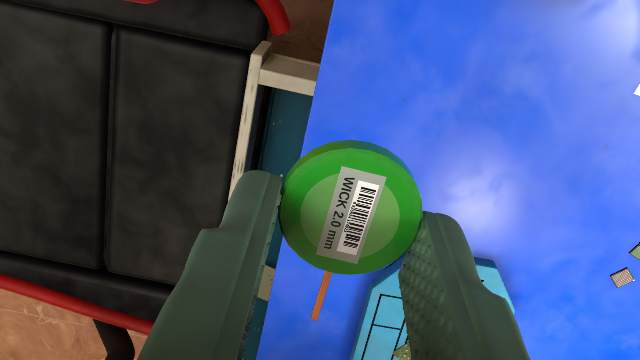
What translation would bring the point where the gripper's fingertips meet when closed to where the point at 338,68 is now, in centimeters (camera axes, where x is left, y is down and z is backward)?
(-0.3, -6.5, -11.3)

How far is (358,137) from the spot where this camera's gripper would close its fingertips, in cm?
13.3

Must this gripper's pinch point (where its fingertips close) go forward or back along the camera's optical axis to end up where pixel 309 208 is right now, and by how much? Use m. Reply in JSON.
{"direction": "back", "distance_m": 0.020}

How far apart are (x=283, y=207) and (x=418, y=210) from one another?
0.034m

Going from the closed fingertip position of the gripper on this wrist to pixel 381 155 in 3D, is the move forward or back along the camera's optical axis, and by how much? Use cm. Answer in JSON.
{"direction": "back", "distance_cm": 2.6}

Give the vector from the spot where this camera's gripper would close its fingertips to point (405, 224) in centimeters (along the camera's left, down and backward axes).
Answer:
(-1.5, 0.4, 1.9)

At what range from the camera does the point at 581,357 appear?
33.4 cm

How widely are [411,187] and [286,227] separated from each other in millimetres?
33

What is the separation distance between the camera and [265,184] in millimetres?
121

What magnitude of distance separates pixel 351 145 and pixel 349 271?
1.39 inches

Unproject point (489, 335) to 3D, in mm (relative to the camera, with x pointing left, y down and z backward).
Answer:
(-30, 28, -90)

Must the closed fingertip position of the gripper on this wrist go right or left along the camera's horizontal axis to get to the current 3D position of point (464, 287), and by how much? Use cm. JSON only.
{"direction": "right", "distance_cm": 2.3}

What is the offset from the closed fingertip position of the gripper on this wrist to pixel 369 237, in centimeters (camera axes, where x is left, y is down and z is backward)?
(-0.6, 0.7, 1.7)

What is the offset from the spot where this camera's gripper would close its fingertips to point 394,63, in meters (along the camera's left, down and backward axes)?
(-0.031, -0.067, -0.111)

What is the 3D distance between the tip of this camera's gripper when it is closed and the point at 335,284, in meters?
0.181

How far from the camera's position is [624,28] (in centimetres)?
24.5

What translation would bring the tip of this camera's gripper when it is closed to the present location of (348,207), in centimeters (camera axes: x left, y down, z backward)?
(0.0, -0.1, 2.0)

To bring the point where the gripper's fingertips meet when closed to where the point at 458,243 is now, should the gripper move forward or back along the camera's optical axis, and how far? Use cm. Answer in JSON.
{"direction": "back", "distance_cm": 2.8}

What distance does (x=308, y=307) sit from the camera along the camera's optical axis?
0.326m

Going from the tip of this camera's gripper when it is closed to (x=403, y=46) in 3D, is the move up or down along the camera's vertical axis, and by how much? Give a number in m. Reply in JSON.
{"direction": "up", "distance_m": 0.075}
